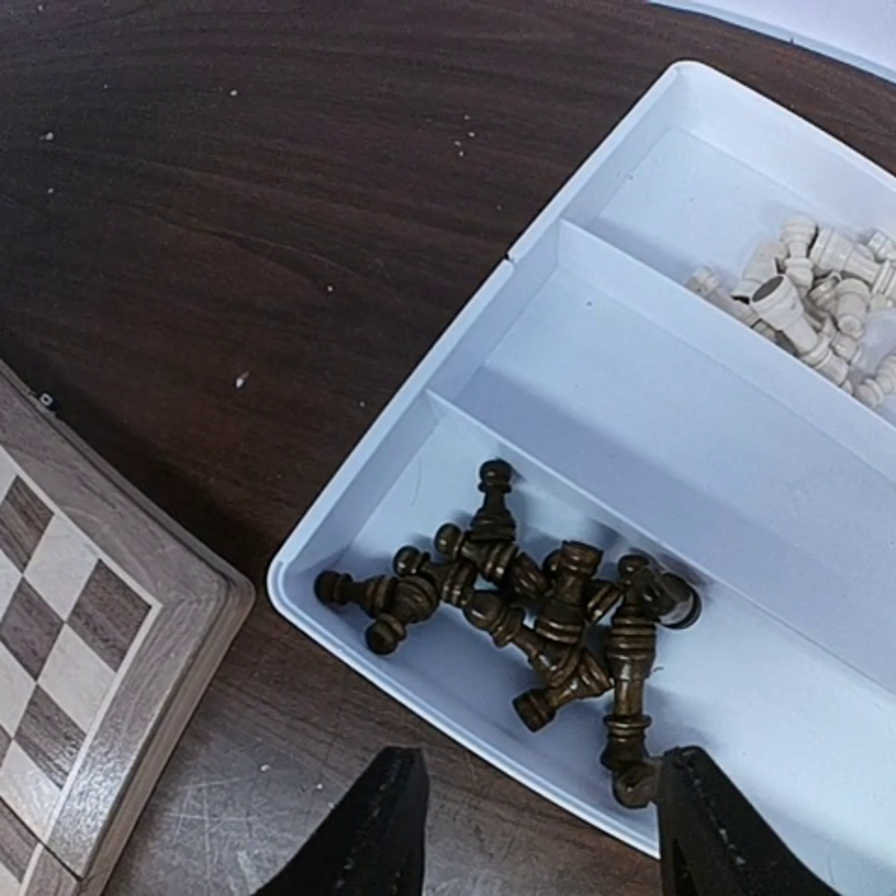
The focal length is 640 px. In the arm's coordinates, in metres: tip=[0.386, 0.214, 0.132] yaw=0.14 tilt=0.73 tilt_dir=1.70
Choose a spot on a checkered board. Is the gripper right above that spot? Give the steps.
Checkered board: at (40, 624)
Spot straight below the gripper: (541, 713)
Error right in the picture ≈ -0.191 m
Error up in the picture ≈ 0.018 m
Picture right, in the arm's axes = (cos(yaw), sin(yaw)) = (cos(0.14), sin(0.14)) = (0.990, 0.140)
Picture up, in the arm's axes = (-sin(yaw), cos(yaw)) = (-0.140, 0.990)
Move = error right * picture right + error up * picture up = -0.191 * (0.990, 0.140) + 0.018 * (-0.140, 0.990) = (-0.192, -0.009) m
New position = tip + move = (0.386, 0.214) + (-0.192, -0.009) = (0.194, 0.205) m
Distance to move = sqrt((-0.192)^2 + (-0.009)^2) = 0.192 m
Lined up (within 0.02 m)? 0.192 >= 0.02, so no
